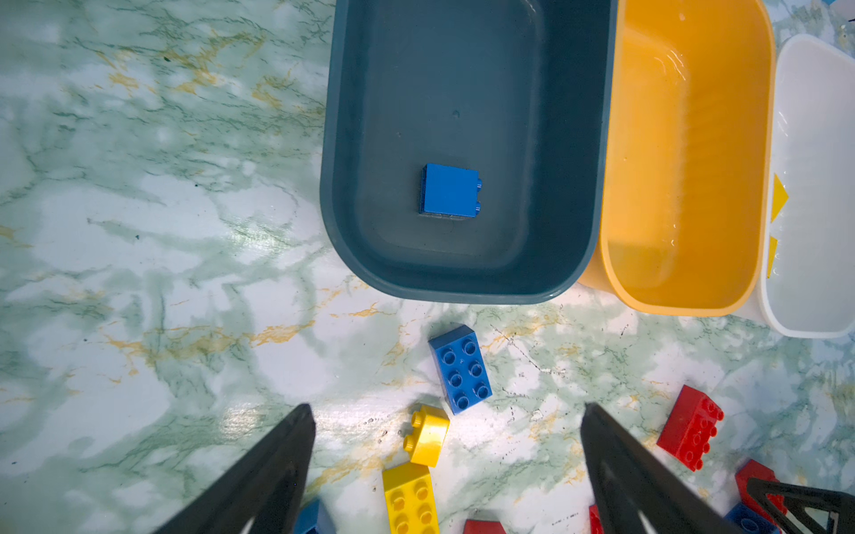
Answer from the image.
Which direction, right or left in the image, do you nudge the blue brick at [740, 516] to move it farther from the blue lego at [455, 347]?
right

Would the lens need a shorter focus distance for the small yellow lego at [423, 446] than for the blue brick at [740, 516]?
yes

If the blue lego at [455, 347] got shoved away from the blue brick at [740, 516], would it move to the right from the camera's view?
no

